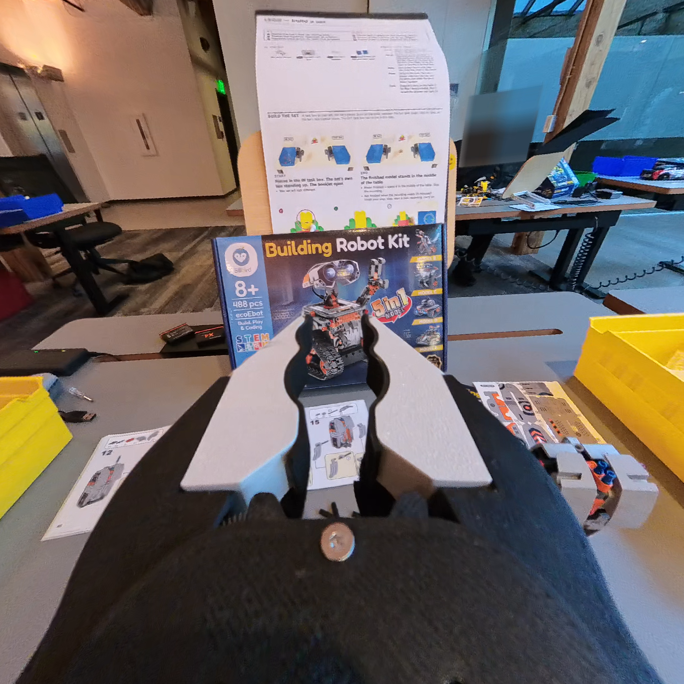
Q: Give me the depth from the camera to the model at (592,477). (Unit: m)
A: 0.211 metres
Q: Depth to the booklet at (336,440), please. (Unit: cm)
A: 37.9 centimetres
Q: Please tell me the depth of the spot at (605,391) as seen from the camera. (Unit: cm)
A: 40.8 centimetres
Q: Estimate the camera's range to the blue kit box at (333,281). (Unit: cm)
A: 40.1 centimetres
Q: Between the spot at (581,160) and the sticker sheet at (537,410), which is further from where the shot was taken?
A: the spot at (581,160)
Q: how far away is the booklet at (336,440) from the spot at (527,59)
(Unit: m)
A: 4.674 metres
